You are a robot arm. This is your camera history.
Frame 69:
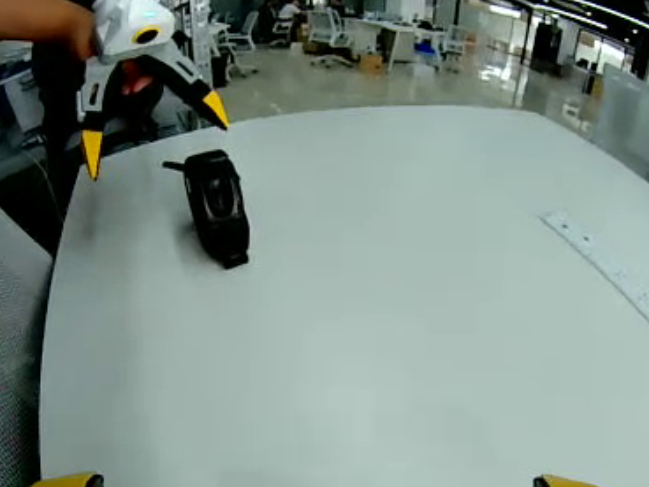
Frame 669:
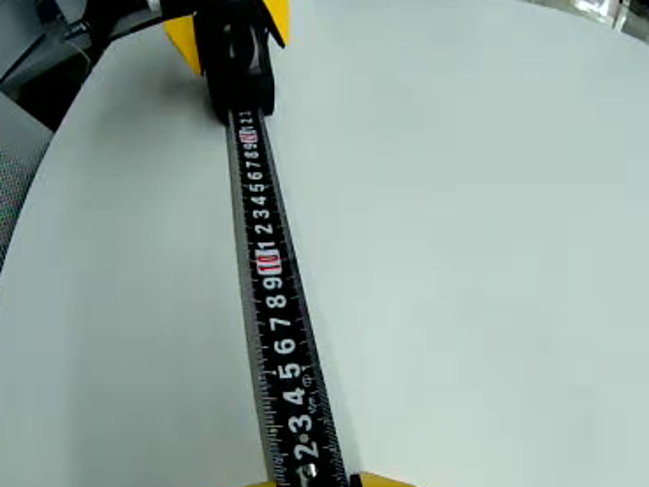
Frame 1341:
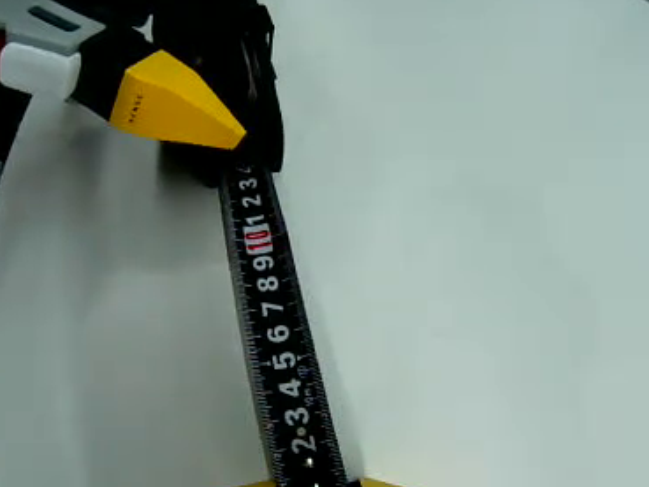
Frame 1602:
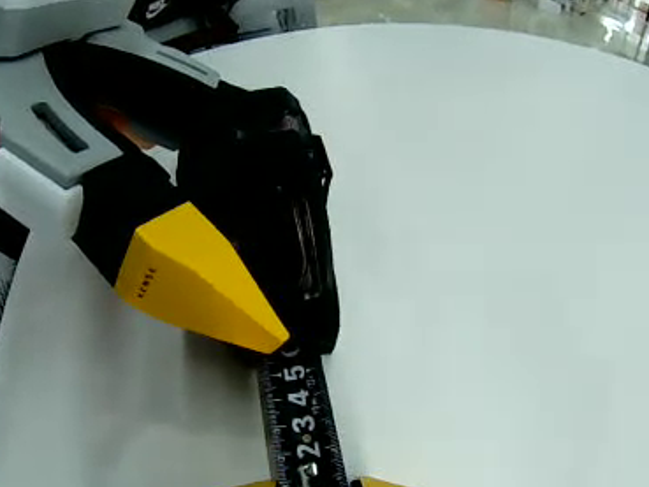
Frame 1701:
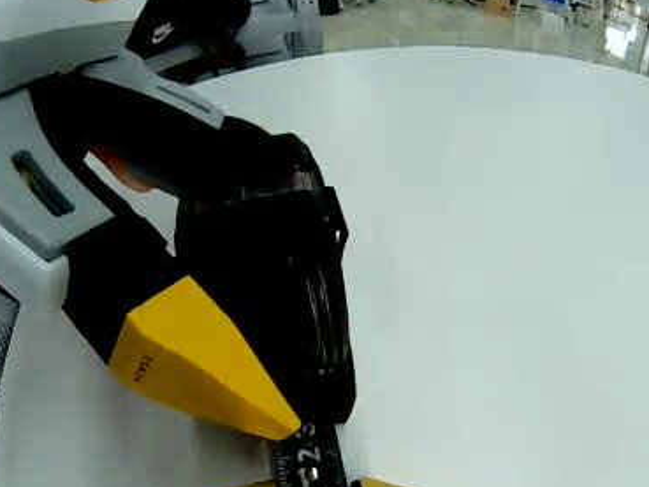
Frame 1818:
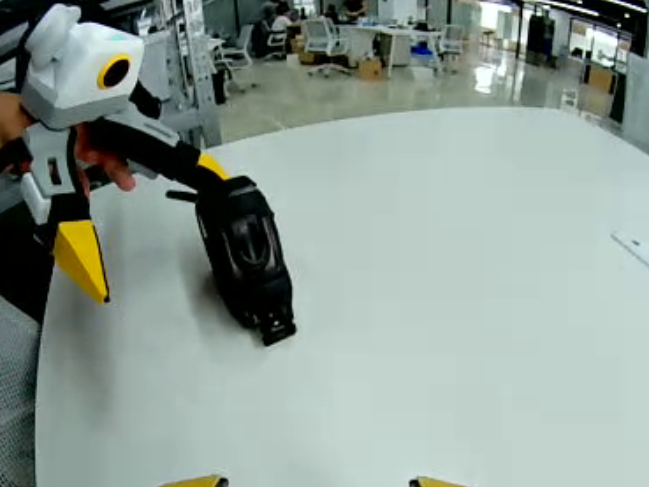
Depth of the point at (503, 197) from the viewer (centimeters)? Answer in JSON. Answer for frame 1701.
{"value_cm": 19.9}
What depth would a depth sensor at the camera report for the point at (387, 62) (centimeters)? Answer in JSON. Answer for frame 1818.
{"value_cm": 429.6}
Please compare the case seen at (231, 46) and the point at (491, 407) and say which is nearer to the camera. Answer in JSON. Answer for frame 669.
{"value": "point at (491, 407)"}
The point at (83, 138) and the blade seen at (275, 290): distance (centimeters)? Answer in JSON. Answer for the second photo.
{"value_cm": 23.8}
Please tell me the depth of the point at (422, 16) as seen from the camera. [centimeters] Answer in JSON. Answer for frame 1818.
{"value_cm": 475.3}
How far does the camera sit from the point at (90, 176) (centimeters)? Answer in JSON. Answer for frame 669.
{"value_cm": 22.4}
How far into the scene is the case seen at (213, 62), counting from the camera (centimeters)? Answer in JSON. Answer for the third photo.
{"value_cm": 13.6}
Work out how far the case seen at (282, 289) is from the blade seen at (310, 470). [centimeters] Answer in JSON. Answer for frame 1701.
{"value_cm": 5.7}
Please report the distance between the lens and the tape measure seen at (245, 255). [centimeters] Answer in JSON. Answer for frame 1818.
{"value_cm": 23.8}
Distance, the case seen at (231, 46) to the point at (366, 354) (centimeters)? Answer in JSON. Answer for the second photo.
{"value_cm": 21.1}
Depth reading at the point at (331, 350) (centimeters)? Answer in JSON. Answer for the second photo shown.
{"value_cm": 14.4}
